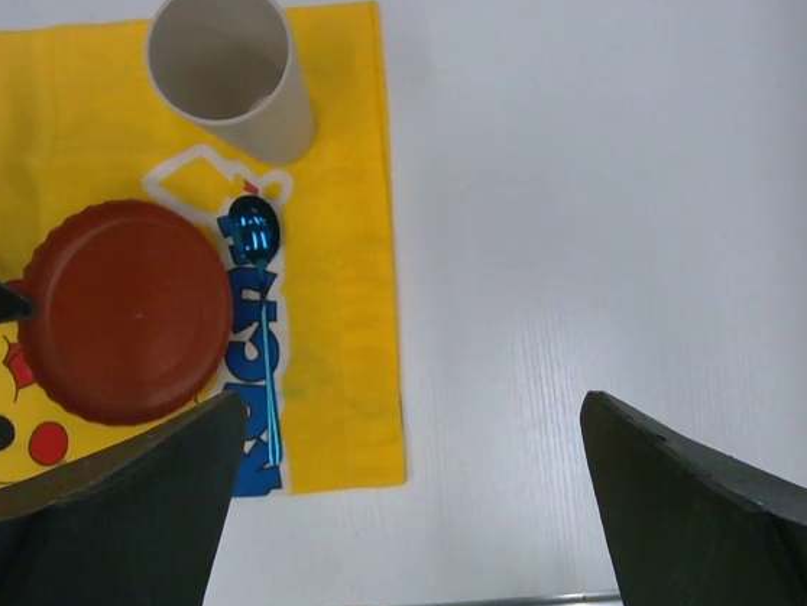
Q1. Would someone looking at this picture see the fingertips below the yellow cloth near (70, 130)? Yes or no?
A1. yes

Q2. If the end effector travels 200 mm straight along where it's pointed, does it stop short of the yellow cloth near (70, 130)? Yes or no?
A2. yes

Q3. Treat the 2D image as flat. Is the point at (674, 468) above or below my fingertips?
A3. below

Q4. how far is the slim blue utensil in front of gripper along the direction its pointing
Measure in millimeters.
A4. 251

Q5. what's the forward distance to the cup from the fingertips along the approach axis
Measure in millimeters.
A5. 303

